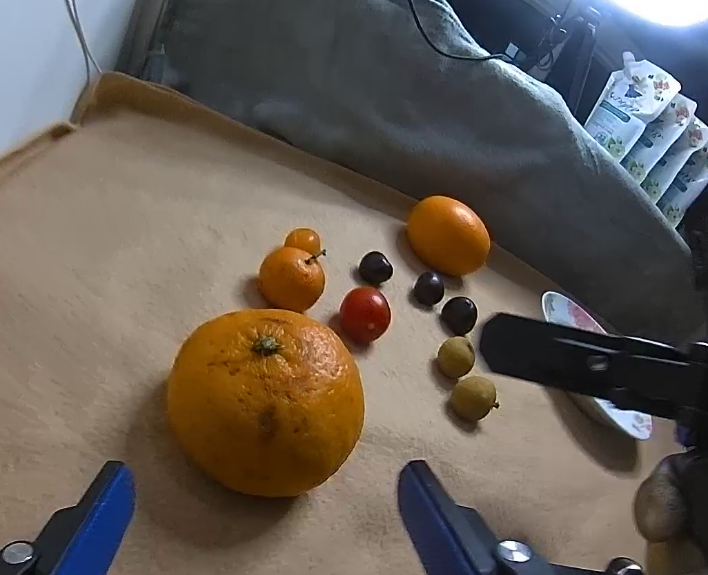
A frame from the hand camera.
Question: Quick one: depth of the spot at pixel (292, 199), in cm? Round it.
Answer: 34 centimeters.

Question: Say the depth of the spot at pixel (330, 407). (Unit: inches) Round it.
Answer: 5 inches.

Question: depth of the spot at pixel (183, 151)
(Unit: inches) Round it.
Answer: 13 inches.

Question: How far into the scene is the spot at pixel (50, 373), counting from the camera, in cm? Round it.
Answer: 13 centimeters.

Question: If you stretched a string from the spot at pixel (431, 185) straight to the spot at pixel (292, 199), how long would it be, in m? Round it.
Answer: 0.15 meters.

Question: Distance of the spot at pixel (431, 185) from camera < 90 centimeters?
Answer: Yes.

